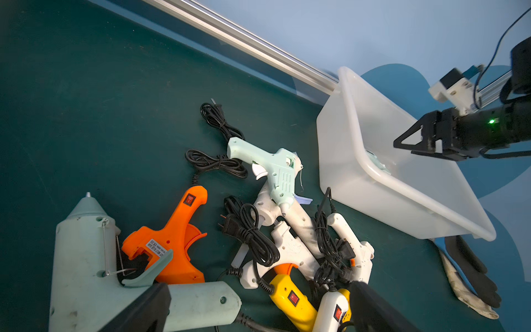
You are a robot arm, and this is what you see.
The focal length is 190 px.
Moving sideways at a steady speed, the orange gun @ (x=146, y=241) would exit the picture quickest by heading which way, left or right? Answer: Left.
If paper is unrolled rightward across the image from beyond both, which of the large mint glue gun @ (x=279, y=165) or the orange gun @ (x=146, y=241) vanishes under it second? Answer: The large mint glue gun.
